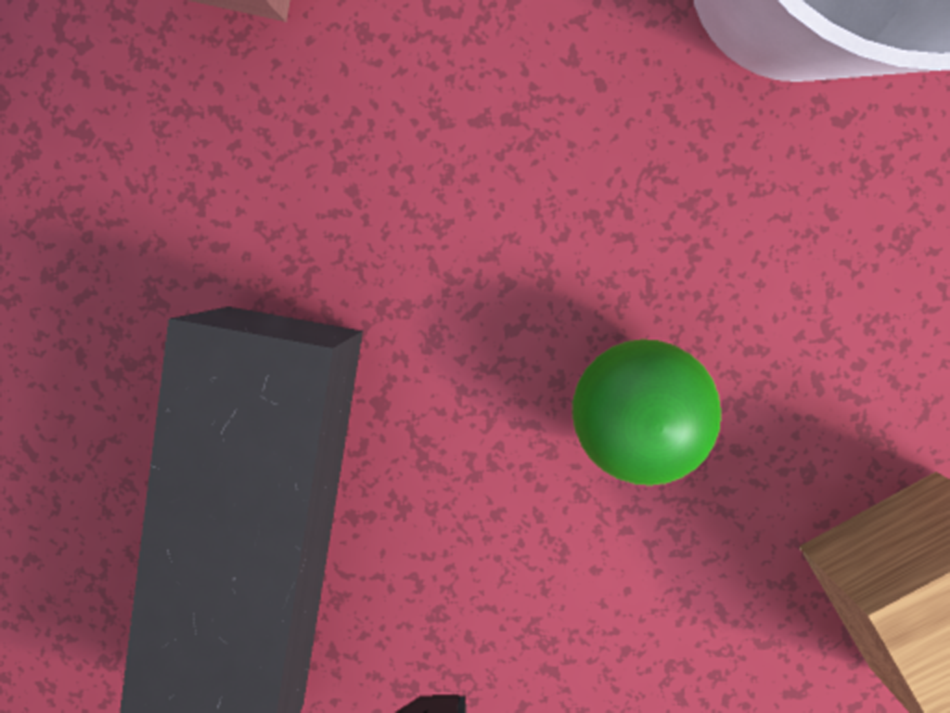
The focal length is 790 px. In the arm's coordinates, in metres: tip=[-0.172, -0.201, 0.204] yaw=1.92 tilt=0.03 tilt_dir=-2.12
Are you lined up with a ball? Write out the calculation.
Ball: pixel (646, 413)
Where the gripper would land: (669, 460)
Gap right in the picture: about -0.006 m
Gap up in the picture: about 0.013 m
Picture right, in the arm's axes = (cos(yaw), sin(yaw)) = (cos(1.92), sin(1.92)) = (-0.342, 0.940)
Picture up, in the arm's axes = (-sin(yaw), cos(yaw)) = (-0.940, -0.342)
Move = gap right * picture right + gap up * picture up = -0.006 * (-0.342, 0.940) + 0.013 * (-0.940, -0.342) = (-0.010, -0.010) m
Target = tip + move = (-0.172, -0.201) + (-0.010, -0.010) = (-0.182, -0.211) m
Length of the move = sqrt((-0.010)^2 + (-0.010)^2) = 0.014 m
Lined up (within 0.02 m)? 0.014 < 0.02, so yes
